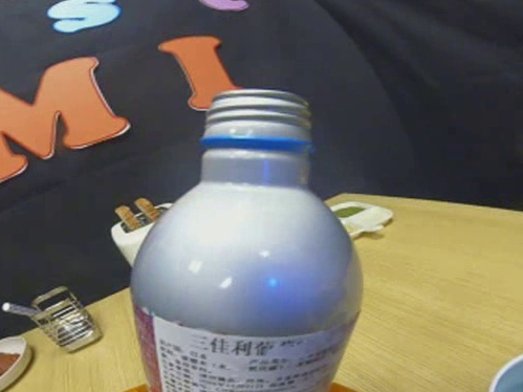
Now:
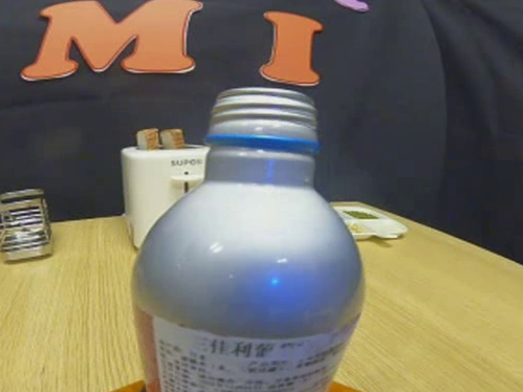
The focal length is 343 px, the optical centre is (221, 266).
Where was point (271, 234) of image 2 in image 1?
moved
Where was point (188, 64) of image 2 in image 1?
[122, 124]
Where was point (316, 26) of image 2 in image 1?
[212, 42]
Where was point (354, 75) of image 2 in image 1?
[279, 75]
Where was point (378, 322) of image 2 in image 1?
[374, 317]
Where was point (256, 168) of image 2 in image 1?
moved
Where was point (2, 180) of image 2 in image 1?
[29, 289]
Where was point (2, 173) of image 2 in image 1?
[26, 280]
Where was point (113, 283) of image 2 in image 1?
hidden
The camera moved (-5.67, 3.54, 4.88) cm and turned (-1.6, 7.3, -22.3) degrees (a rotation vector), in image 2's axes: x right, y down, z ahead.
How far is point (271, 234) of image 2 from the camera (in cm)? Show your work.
Same point in image 1: it moved, so can't triangulate
Estimated depth ≈ 7.8 cm
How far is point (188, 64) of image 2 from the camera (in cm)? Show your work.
Same point in image 1: (122, 124)
Lens distortion: too large to triangulate
Estimated depth ≈ 47.7 cm
